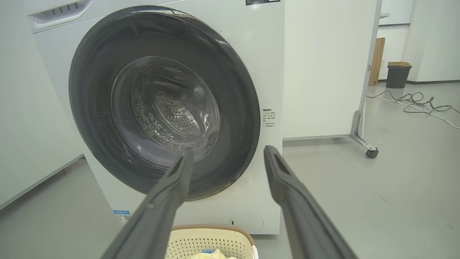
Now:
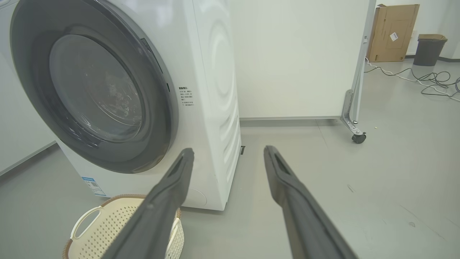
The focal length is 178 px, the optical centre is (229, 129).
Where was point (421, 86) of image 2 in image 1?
[401, 105]
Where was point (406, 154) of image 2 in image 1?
[416, 165]
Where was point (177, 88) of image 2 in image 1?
[262, 110]
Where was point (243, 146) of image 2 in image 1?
hidden
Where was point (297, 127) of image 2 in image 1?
[311, 146]
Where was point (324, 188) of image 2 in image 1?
[361, 202]
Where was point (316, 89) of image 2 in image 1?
[328, 110]
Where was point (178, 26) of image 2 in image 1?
[276, 54]
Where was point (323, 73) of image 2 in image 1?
[334, 96]
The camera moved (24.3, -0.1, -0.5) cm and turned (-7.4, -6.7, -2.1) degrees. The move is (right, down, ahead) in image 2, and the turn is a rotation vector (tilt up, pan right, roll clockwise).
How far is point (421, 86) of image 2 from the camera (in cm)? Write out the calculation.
In image 1: (401, 105)
Lens distortion: too large to triangulate
Estimated depth ~ 145.0 cm
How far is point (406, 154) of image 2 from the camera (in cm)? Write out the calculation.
In image 1: (416, 165)
Lens distortion: too large to triangulate
Estimated depth ~ 77.8 cm
